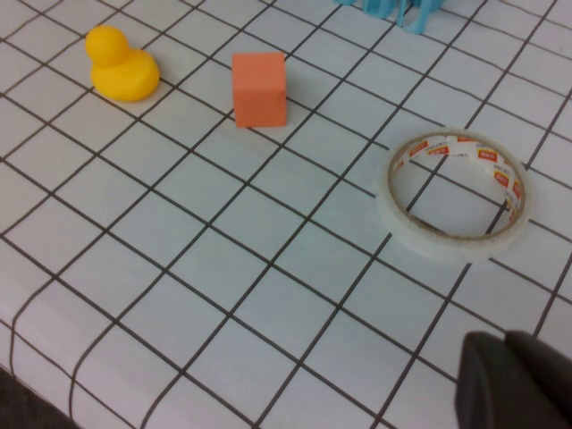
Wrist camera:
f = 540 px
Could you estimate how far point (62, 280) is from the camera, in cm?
33 cm

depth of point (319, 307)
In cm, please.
32 cm

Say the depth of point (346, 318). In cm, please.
32 cm

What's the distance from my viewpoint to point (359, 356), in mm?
304 mm

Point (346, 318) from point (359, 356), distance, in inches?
1 in

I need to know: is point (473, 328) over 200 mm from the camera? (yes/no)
Yes

